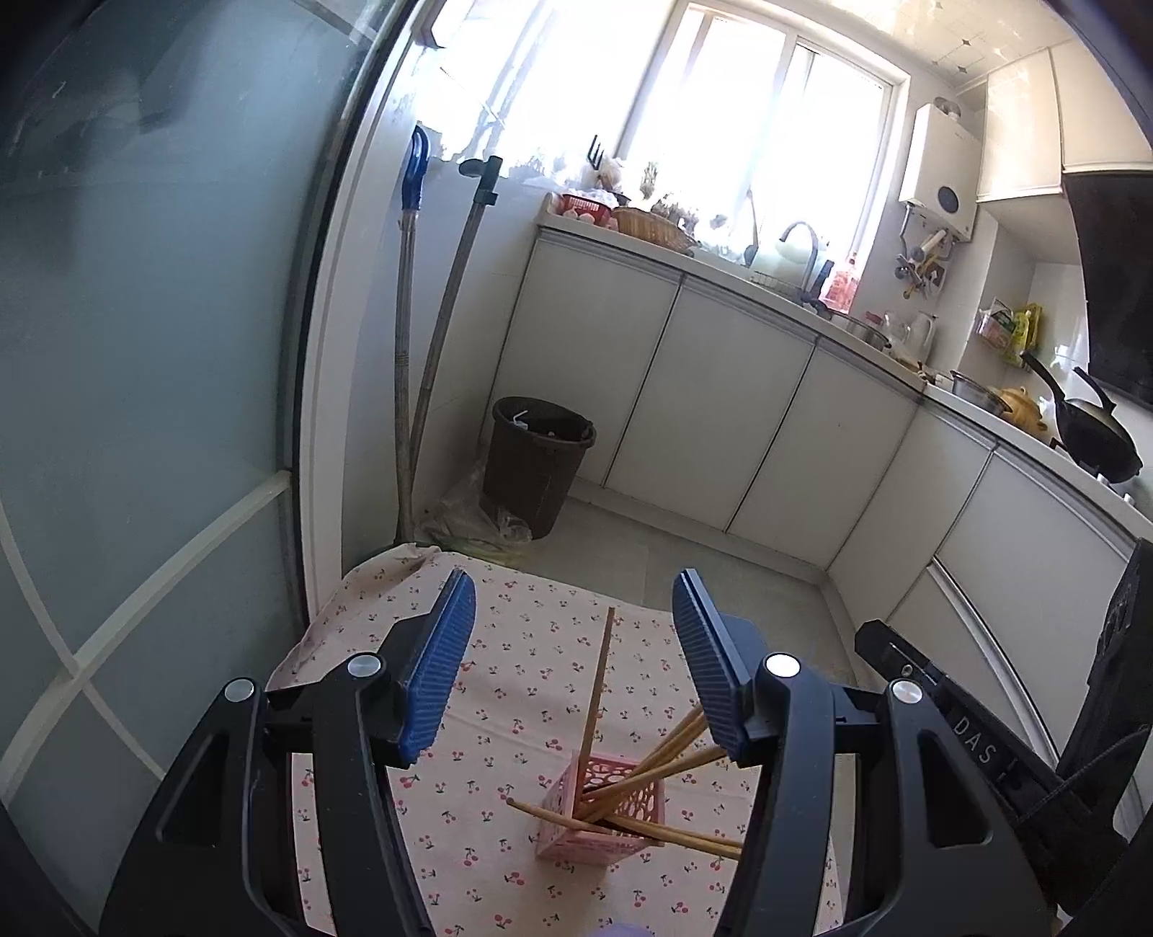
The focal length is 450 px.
Looking at the dark waste bin, how wide is it? (Unit: inches) Answer in a sentence. Answer: The width of the dark waste bin is 8.3 inches.
Which object, the wooden chopstick at pixel <582, 766> or the cherry-print cloth, has more distance to the camera? Answer in a sentence. Answer: Comparing how far the wooden chopstick at pixel <582, 766> and the cherry-print cloth are from the camera, the farther is the cherry-print cloth.
Find the depth of the pink basket at pixel <582, 847>. (Unit: inches) Answer in a sentence. Answer: The estimated depth of the pink basket at pixel <582, 847> from the camera is 9.7 inches.
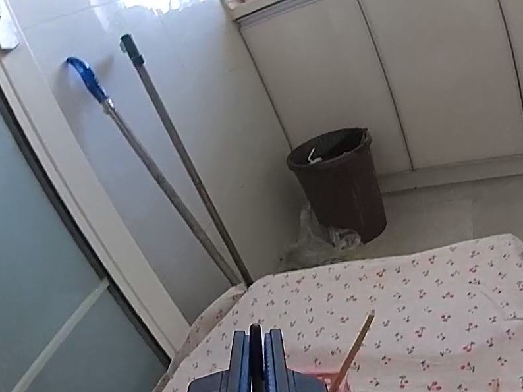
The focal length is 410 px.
Looking at the dark bin, how wide is it? (Unit: inches) Answer in a sentence. Answer: The width of the dark bin is 8.4 inches.
Find the depth of the dark bin. (Unit: inches) Answer in a sentence. Answer: The estimated depth of the dark bin from the camera is 43.5 inches.
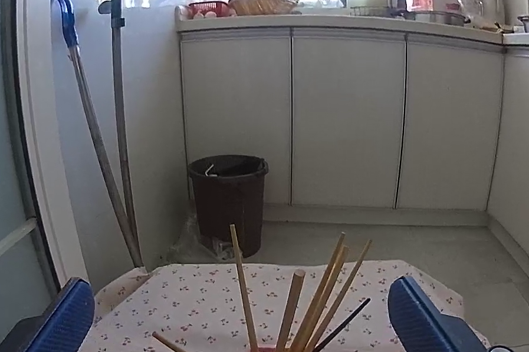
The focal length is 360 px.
Find the depth of the dark waste bin. (Unit: inches) Answer in a sentence. Answer: The estimated depth of the dark waste bin from the camera is 42.2 inches.
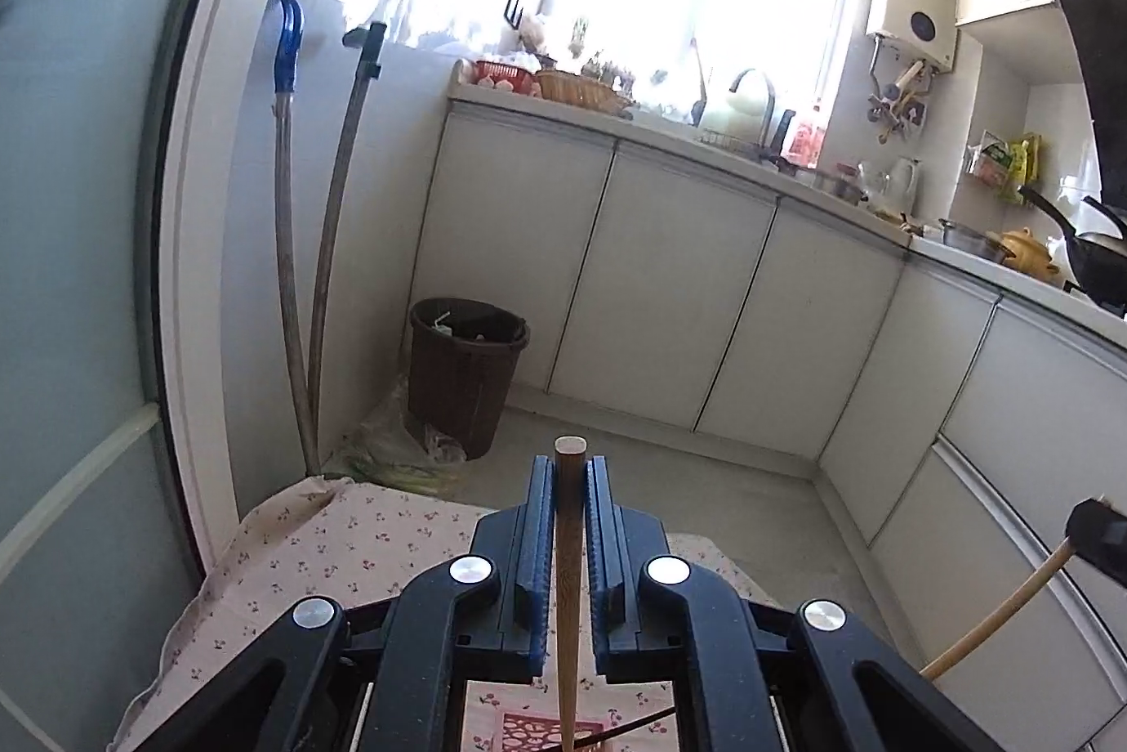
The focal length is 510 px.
Find the depth of the pink basket at pixel <520, 731>. (Unit: inches) Answer in a sentence. Answer: The estimated depth of the pink basket at pixel <520, 731> from the camera is 10.6 inches.
